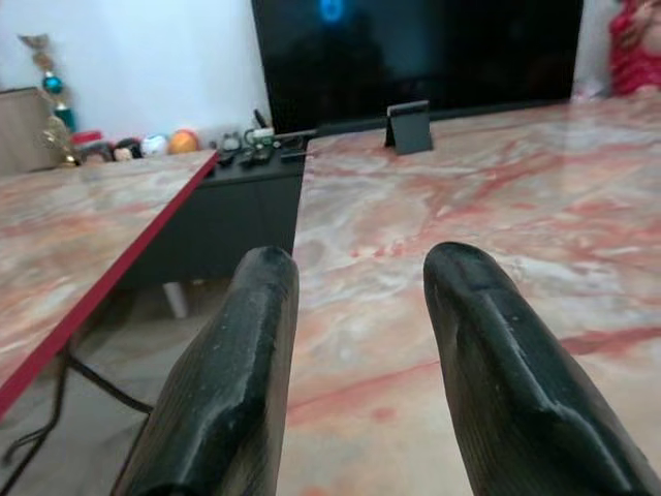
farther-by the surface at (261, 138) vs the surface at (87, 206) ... 33.5 in
